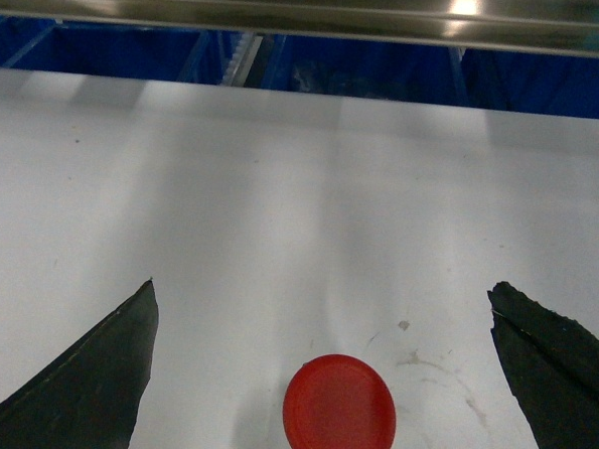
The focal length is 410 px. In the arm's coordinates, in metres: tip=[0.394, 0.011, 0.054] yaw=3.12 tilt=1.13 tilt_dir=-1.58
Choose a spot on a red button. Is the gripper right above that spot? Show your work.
Red button: at (338, 403)
Spot straight below the gripper: (315, 358)
Error right in the picture ≈ 0.007 m
Error up in the picture ≈ -0.015 m
Picture right, in the arm's axes = (cos(yaw), sin(yaw)) = (cos(3.12), sin(3.12)) = (-1.000, 0.022)
Picture up, in the arm's axes = (-sin(yaw), cos(yaw)) = (-0.022, -1.000)
Move = error right · picture right + error up · picture up = 0.007 · (-1.000, 0.022) + (-0.015) · (-0.022, -1.000) = (-0.007, 0.015) m
Goal = tip + move = (0.394, 0.011) + (-0.007, 0.015) = (0.387, 0.026) m
Length of the move = √((-0.007)² + 0.015²) = 0.017 m
Lined up (within 0.02 m)? 0.017 < 0.02, so yes
